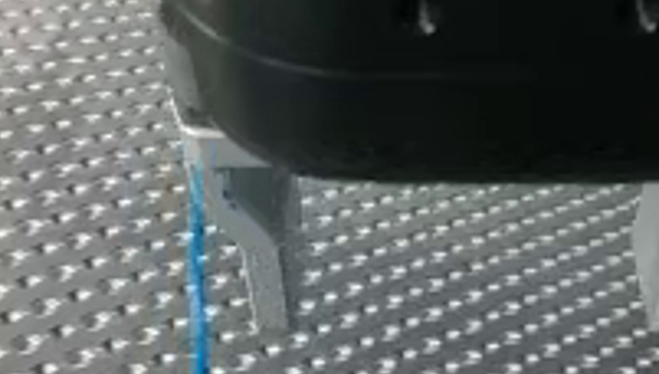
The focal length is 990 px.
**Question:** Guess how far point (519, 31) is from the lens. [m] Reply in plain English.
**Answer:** In this image, the depth of point (519, 31) is roughly 0.082 m.

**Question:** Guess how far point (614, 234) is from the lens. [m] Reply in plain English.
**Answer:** In this image, the depth of point (614, 234) is roughly 0.556 m.

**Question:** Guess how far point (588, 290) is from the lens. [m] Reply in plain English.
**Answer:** In this image, the depth of point (588, 290) is roughly 0.513 m.

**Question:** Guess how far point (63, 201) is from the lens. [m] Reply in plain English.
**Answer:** In this image, the depth of point (63, 201) is roughly 0.454 m.

